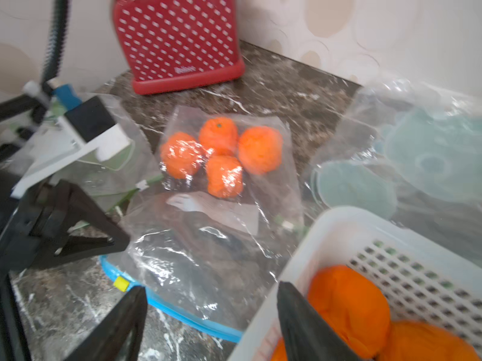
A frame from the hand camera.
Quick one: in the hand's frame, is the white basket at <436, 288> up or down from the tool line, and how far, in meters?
0.074 meters down
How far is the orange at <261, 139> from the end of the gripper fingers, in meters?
~0.254 meters
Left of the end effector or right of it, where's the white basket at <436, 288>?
right
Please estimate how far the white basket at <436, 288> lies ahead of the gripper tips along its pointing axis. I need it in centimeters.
~5.9 centimeters
